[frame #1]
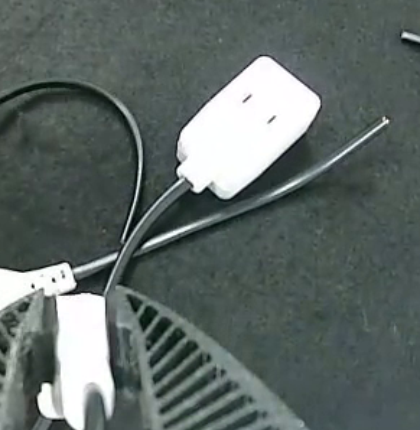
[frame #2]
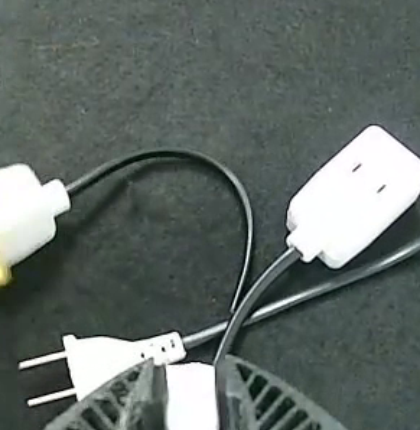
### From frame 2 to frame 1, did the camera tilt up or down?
down

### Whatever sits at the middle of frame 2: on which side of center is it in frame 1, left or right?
left

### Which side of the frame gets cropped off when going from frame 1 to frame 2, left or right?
right

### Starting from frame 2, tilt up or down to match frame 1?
down

